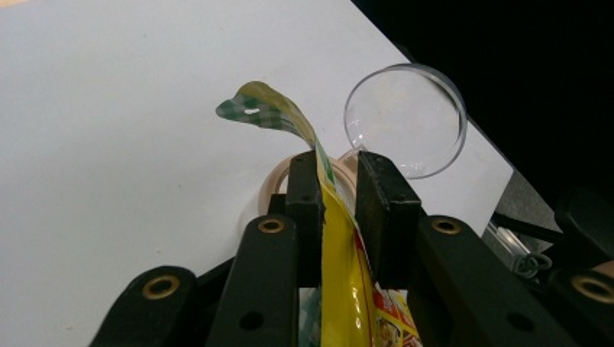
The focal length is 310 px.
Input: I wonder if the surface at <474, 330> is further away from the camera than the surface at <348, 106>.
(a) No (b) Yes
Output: a
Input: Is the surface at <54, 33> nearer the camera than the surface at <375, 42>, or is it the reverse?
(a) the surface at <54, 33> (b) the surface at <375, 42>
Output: a
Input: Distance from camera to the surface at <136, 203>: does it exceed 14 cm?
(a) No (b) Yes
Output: b
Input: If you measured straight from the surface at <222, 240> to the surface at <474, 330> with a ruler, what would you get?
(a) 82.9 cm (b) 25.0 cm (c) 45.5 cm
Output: b
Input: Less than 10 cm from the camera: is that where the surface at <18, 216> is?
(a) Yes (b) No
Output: b
